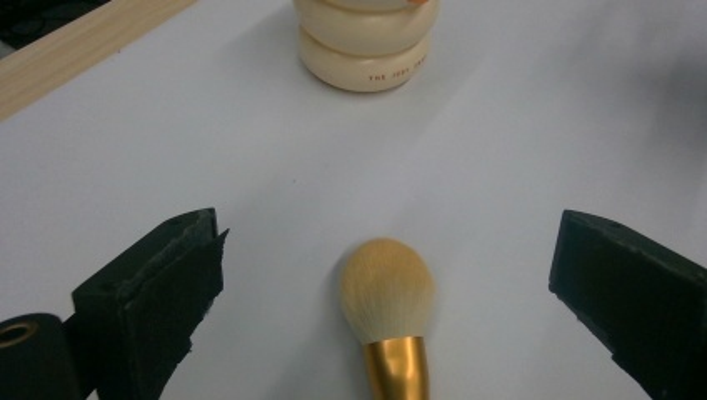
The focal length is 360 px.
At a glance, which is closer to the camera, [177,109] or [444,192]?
[444,192]

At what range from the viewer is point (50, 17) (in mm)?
1405

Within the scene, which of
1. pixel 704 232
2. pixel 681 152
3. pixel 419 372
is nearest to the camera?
pixel 419 372

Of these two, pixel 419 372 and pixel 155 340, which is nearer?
pixel 155 340

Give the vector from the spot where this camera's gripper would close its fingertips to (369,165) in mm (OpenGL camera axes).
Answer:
(1, 29, -131)

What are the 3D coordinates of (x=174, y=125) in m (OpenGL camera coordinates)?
(-0.126, 0.052, -0.255)

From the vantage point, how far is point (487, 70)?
0.296 metres

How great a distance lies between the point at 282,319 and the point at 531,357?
131 millimetres

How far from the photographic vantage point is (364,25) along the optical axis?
0.735 feet

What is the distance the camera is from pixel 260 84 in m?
0.279

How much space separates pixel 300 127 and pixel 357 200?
72 mm

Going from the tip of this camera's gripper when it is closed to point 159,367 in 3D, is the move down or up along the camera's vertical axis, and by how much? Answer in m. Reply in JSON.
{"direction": "down", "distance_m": 0.024}

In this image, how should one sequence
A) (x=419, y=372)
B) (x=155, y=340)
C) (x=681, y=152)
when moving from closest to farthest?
1. (x=155, y=340)
2. (x=419, y=372)
3. (x=681, y=152)

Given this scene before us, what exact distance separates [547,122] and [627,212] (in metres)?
0.082

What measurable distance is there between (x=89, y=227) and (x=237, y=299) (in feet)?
0.339

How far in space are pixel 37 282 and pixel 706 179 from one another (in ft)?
1.391

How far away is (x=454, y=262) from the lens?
21.0 cm

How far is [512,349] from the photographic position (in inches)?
7.36

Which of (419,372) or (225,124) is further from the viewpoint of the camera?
(225,124)

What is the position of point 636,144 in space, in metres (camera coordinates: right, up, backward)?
(0.208, 0.040, -0.262)

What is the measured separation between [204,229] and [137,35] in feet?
1.132

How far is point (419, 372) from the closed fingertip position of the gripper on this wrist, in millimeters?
88

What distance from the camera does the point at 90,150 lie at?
24.2 cm

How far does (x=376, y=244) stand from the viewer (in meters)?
0.185

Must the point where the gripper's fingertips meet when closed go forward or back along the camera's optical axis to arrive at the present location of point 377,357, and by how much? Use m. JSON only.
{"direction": "forward", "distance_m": 0.050}

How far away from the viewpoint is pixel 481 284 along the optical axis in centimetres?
20.4

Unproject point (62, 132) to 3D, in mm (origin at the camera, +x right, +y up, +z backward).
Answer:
(-201, 46, -249)
